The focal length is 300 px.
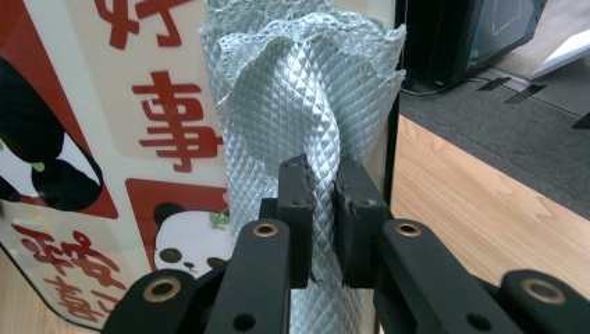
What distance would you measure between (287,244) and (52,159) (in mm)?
174

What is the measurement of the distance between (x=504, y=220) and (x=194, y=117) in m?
0.303

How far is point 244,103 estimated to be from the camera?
9.3 cm

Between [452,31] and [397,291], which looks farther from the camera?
[452,31]

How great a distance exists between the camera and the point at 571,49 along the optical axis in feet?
4.451

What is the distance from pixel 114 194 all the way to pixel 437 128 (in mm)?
1344

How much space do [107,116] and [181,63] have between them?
5.3cm

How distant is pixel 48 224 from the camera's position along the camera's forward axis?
20.9 cm

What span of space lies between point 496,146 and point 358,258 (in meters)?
1.345

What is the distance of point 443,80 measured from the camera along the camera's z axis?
1.406 m

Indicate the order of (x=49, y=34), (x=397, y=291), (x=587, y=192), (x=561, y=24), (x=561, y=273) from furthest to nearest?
(x=561, y=24), (x=587, y=192), (x=561, y=273), (x=49, y=34), (x=397, y=291)

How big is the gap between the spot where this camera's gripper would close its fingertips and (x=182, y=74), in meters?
0.069

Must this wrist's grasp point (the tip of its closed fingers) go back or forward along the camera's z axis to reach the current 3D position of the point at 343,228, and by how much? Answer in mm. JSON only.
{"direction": "back", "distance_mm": 32}

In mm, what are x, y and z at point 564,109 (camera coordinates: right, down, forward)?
(1119, -239, 1244)

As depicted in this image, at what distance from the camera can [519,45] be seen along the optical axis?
156.6 cm

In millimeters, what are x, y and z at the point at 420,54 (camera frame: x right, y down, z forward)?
(597, -527, 1416)

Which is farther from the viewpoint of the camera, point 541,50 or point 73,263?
point 541,50

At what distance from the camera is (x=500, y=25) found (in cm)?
136.1

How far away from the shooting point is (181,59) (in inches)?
4.59

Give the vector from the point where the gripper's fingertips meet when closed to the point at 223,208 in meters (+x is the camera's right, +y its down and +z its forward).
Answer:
(-0.044, 0.014, 0.038)

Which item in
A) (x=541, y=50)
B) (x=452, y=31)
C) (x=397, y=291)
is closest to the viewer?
(x=397, y=291)

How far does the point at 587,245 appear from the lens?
0.857 ft

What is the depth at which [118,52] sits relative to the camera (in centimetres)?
12.3

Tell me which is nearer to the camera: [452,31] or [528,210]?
[528,210]

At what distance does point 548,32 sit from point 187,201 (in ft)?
7.243

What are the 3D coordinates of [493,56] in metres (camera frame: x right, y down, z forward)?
(0.977, -0.542, 1.471)

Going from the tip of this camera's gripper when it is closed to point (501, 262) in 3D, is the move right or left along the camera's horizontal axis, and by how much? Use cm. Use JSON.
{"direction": "right", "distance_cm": 17.4}
